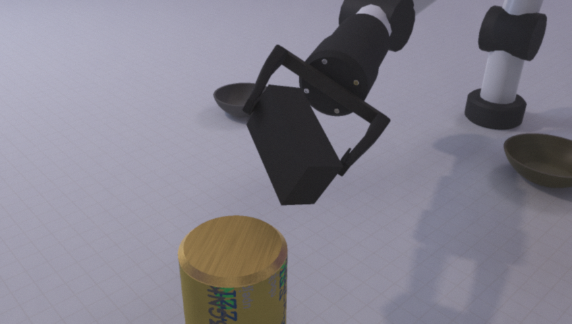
### How far is the point at (343, 217) from the bowl at (541, 158)?
29.3cm

### is the camera less than 22cm away from the block at (293, 146)
Answer yes or no.
no

### Which is farther away in this picture, the bowl at (541, 158) or the point at (321, 115)?
the point at (321, 115)

### How far from the camera would you say the point at (83, 75) is?
93.1cm

### Need depth of the point at (71, 160) from the camera.
67.2cm

### How far away from the viewer does the point at (343, 217) sit?
57.6cm

